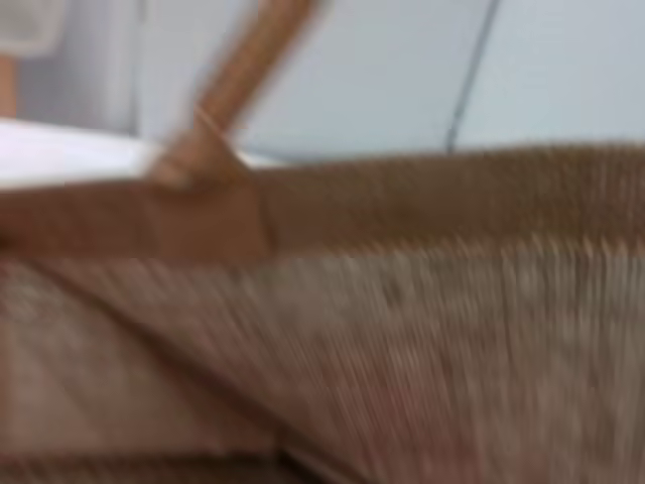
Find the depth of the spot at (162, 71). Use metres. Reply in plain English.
The spot at (162, 71) has a depth from the camera of 0.653 metres.
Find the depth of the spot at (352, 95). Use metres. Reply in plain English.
The spot at (352, 95) has a depth from the camera of 0.652 metres.
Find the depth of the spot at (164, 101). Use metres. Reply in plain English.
The spot at (164, 101) has a depth from the camera of 0.668 metres.
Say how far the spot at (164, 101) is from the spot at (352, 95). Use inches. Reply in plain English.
The direct distance between the spot at (164, 101) and the spot at (352, 95) works out to 8.0 inches.
